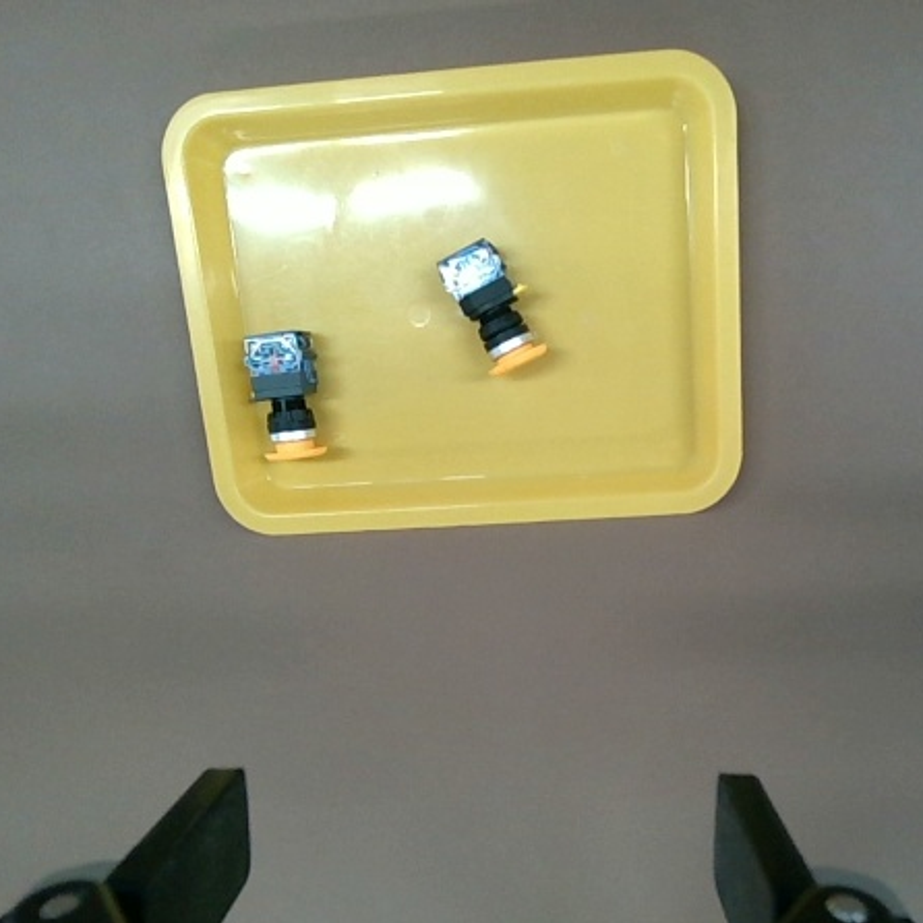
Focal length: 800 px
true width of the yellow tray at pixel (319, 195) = 34 centimetres
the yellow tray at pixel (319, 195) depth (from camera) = 49 centimetres
